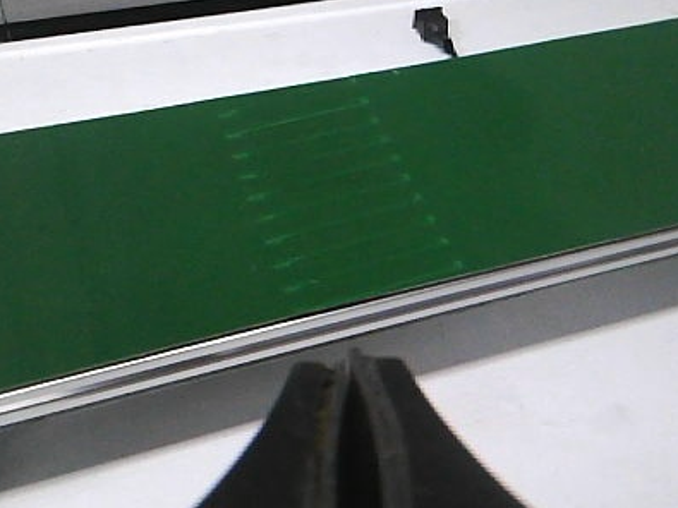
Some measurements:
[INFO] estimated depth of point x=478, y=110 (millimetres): 444
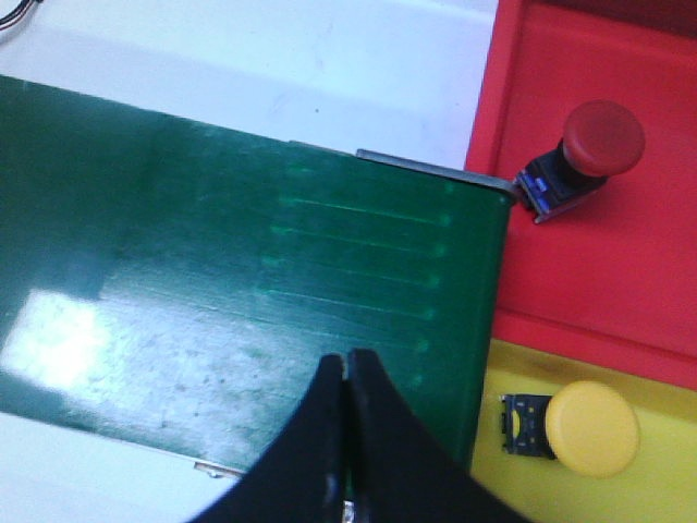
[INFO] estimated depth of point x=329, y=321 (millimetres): 236
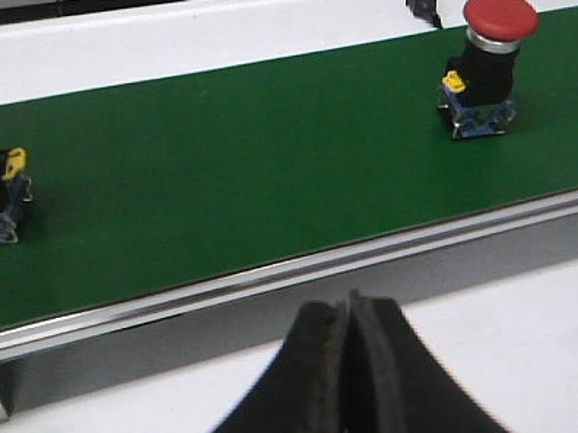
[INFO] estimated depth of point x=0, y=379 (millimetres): 372
